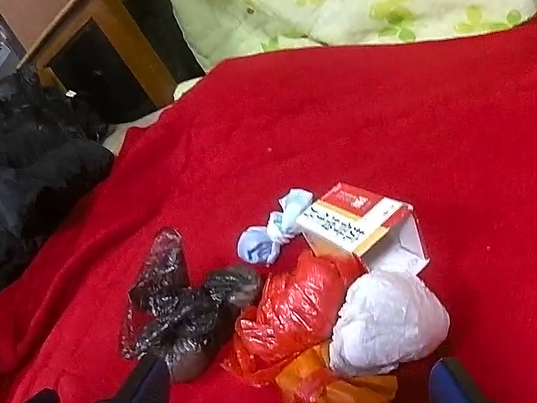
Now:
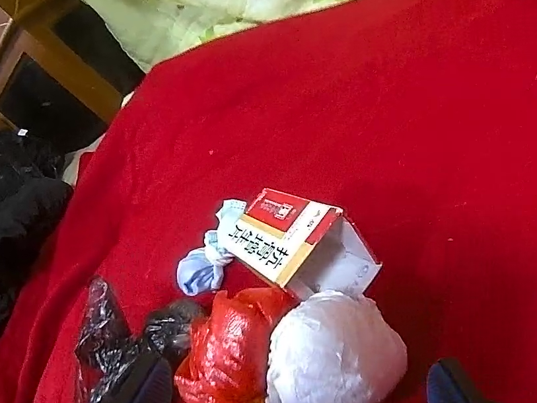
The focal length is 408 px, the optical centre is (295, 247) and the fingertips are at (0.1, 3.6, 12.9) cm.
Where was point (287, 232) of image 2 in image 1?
[364, 217]
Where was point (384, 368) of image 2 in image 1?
[434, 329]
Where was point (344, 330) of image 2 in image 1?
[409, 293]
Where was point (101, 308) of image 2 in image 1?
[170, 255]
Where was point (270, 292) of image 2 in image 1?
[348, 258]
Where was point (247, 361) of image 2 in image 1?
[322, 308]
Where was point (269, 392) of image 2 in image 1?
[334, 338]
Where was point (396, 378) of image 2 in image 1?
[440, 340]
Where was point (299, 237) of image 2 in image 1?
[375, 221]
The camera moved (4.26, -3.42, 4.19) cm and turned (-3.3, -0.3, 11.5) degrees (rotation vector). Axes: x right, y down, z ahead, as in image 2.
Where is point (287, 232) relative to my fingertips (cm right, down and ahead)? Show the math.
In image 1: (364, 217)
Lens distortion: small
Without the rotation = (364, 217) rotated by (3.3, 0.3, -11.5) degrees = (357, 180)
Parallax in x = 357 - 287 = 70 px
Pixels from centre = 357 - 295 = 62 px
Depth = (focal length · move right - pixels from centre · move ahead) / parallax = (408 · 4.26 - 62 · 4.19) / 70 = (1738.08 - 259.78) / 70 = 1478.3 / 70 = 21.1 cm
Right of the camera = (x - centre x) · depth / focal length = (287 - 295) · 21.1 / 408 = -0.4 cm
Down from the camera = (y - centre y) · depth / focal length = (232 - 247) · 21.1 / 408 = -0.8 cm
From the fingertips = (right, down, depth) - fingertips = (-0.4, -0.8, 21.1) - (0.1, 3.6, 12.9) = (-0.5, -4.4, 8.2) cm
Is that point where the fingertips would close? no
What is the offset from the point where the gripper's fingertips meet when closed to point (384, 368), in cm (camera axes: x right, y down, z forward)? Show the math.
In image 1: (434, 329)
Lens distortion: small
Without the rotation = (434, 329) rotated by (3.3, 0.3, -11.5) degrees = (446, 276)
Parallax in y = 276 - 368 = -92 px
Pixels from centre = 276 - 247 = 29 px
Depth = (focal length · move down - pixels from centre · move ahead) / parallax = (408 · (-3.42) - 29 · 4.19) / (-92) = (-1395.36 - 121.51) / (-92) = -1516.87 / (-92) = 16.5 cm
Right of the camera ≈ 3.8 cm
Down from the camera ≈ 5.1 cm
From the fingertips = (right, down, depth) - fingertips = (3.8, 5.1, 16.5) - (0.1, 3.6, 12.9) = (3.7, 1.5, 3.6) cm
Is that point where the fingertips would close? no
